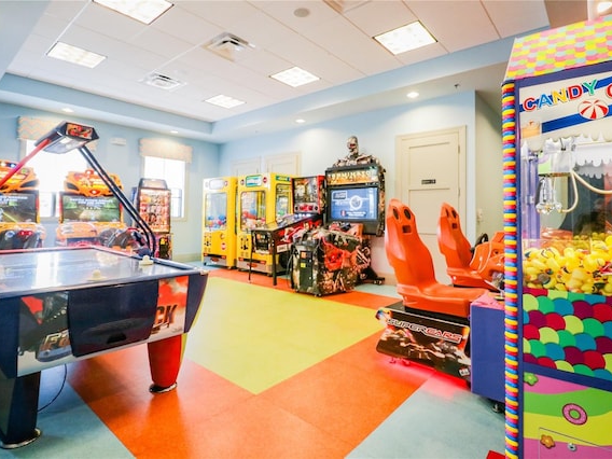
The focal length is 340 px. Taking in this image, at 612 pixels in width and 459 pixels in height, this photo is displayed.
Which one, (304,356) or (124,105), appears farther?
(124,105)

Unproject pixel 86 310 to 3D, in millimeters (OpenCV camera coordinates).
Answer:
(-1055, 392, 1600)

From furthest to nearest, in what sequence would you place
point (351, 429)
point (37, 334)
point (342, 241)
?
point (342, 241) > point (351, 429) > point (37, 334)

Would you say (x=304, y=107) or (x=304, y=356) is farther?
(x=304, y=107)

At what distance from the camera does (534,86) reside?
1.11m

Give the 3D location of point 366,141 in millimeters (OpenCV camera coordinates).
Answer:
(1131, -1637, 6329)

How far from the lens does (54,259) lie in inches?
111

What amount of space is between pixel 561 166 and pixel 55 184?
807 cm

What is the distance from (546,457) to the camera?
1.07 m

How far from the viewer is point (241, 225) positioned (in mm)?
7080

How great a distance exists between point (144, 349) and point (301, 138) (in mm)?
5588

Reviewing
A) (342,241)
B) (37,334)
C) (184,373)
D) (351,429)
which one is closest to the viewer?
(37,334)

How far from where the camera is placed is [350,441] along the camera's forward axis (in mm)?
1674

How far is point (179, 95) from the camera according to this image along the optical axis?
20.9ft

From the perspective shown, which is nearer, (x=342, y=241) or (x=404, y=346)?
(x=404, y=346)

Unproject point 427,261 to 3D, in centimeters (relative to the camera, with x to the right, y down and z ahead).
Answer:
(103, 27, 290)

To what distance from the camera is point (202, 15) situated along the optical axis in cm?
386

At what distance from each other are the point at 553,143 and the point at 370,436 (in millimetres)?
1528

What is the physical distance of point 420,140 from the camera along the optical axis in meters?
5.67

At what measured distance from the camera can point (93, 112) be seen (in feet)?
21.4

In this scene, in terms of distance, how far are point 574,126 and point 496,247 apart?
8.84 feet

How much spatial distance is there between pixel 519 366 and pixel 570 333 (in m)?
0.18

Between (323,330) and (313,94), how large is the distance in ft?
15.0
